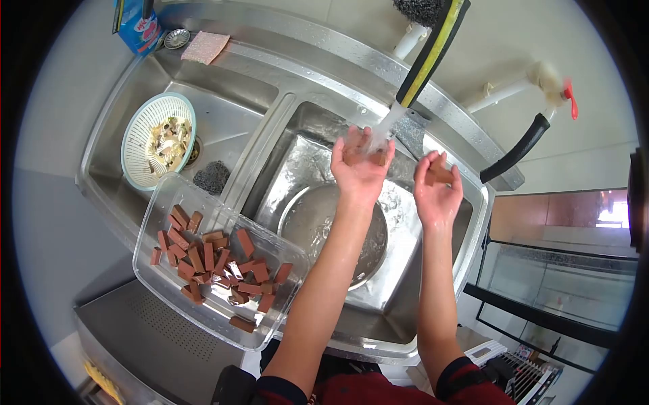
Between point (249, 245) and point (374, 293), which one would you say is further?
point (374, 293)

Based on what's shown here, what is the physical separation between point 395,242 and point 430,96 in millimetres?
445

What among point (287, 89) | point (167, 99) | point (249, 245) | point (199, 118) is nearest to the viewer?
point (249, 245)

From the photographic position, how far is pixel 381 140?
27.7cm

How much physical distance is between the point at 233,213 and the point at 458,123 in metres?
0.475

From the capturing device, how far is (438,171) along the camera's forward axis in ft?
0.954

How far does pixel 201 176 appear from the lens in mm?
500

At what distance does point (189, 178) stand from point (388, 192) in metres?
0.600

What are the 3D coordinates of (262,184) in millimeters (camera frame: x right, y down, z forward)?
(-189, -49, 567)

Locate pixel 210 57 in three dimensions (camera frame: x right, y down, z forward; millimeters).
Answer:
(-271, -331, 332)

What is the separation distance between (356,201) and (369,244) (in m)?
0.257

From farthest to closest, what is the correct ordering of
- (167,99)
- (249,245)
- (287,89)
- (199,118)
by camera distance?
(199,118) → (167,99) → (287,89) → (249,245)

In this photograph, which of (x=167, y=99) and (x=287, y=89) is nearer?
(x=287, y=89)

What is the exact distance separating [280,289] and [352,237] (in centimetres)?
17.6

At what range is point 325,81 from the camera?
1.272ft

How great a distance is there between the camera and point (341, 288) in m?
0.267

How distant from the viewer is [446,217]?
0.919 feet

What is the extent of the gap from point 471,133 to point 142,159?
3.037ft

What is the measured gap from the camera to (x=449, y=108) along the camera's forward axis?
32.8 centimetres

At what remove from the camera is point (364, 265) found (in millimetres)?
512

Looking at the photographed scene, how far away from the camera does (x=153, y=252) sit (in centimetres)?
29.4

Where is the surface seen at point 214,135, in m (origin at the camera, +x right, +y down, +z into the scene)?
(-0.349, -0.201, 0.544)
